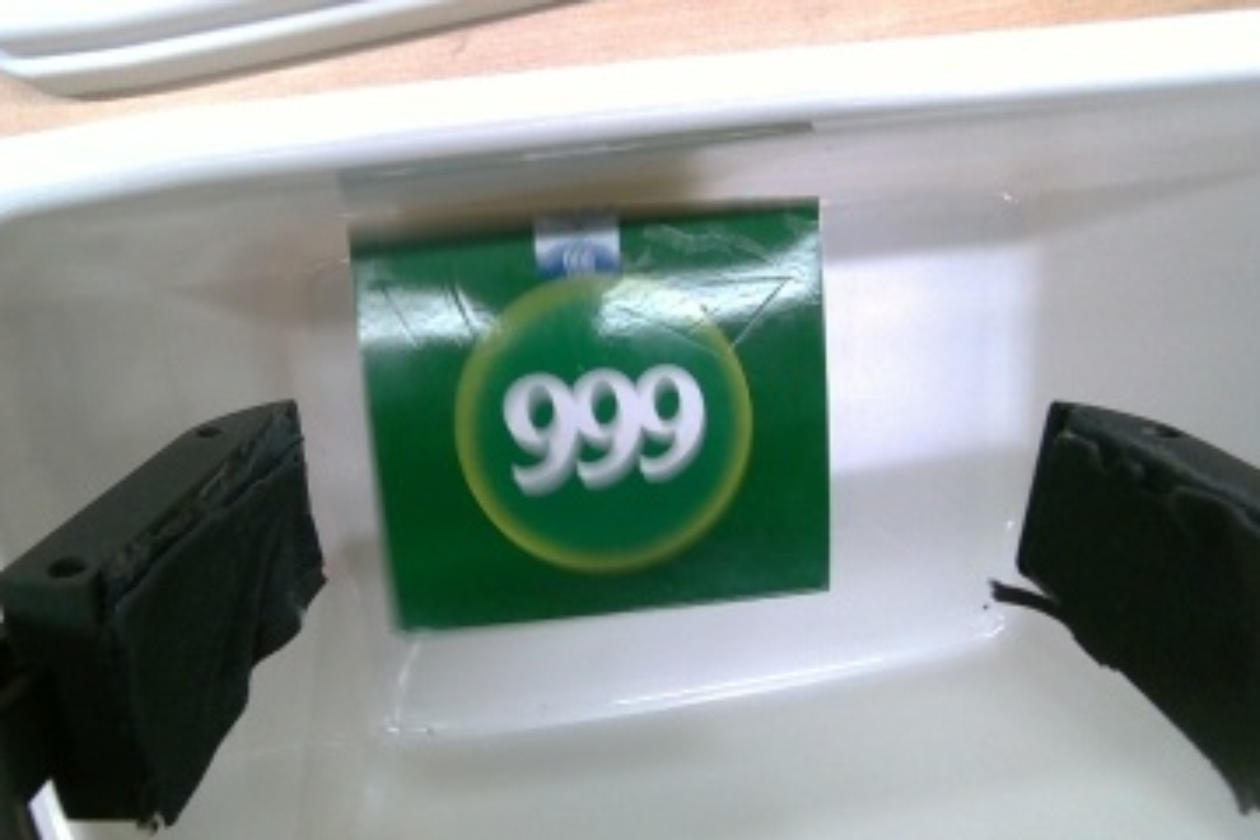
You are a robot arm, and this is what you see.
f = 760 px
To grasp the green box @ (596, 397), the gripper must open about 80mm.
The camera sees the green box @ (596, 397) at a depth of 134mm.
